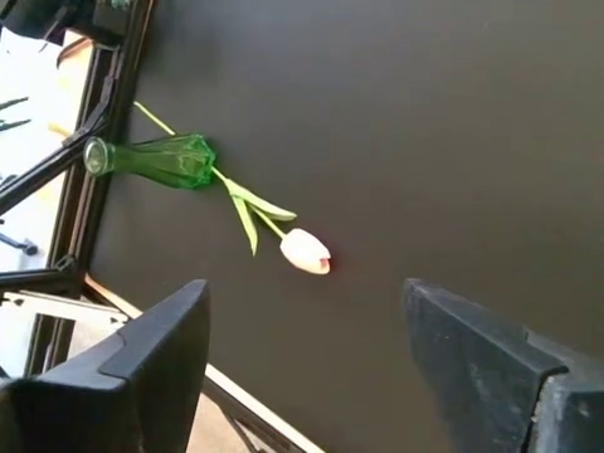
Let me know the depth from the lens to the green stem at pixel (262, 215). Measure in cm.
That's 42.3 cm.

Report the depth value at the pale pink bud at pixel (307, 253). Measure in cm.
Its depth is about 38.7 cm.

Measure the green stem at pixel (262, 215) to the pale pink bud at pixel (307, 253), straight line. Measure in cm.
About 6.8 cm apart.

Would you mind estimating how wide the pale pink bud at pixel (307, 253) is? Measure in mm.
I'd put it at 33 mm.

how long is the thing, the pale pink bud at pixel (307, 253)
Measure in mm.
It comes to about 54 mm.

